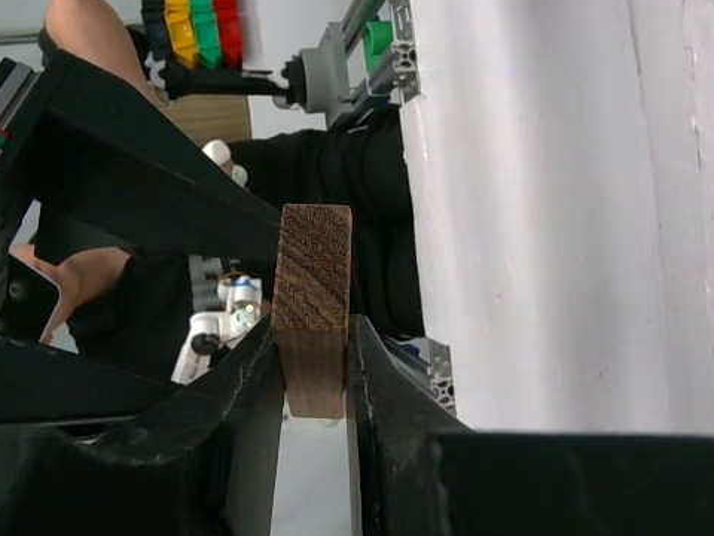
- The spot at pixel [29, 346] vs the spot at pixel [107, 346]: is the first one farther from the camera?
[1] Yes
[2] No
- [2] No
- in the picture how much farther away the spot at pixel [319, 78] is than the spot at pixel [91, 45]
[1] 196 mm
[2] 296 mm
- [2] 296 mm
- Is the spot at pixel [235, 434] nearer the camera than the spot at pixel [183, 283], or is it the reverse?
[1] the spot at pixel [235, 434]
[2] the spot at pixel [183, 283]
- [1] the spot at pixel [235, 434]
- i need the depth for the spot at pixel [265, 399]
[1] 90 mm
[2] 56 mm
- [1] 90 mm
- How much distance lies between the spot at pixel [235, 434] and the spot at pixel [107, 346], point to point?
[1] 311 mm
[2] 1015 mm
[3] 562 mm
- [2] 1015 mm
- What's the 3D distance the spot at pixel [91, 45] to the spot at pixel [319, 78]?
[1] 580 mm
[2] 1360 mm
[3] 888 mm
[4] 379 mm
- [4] 379 mm
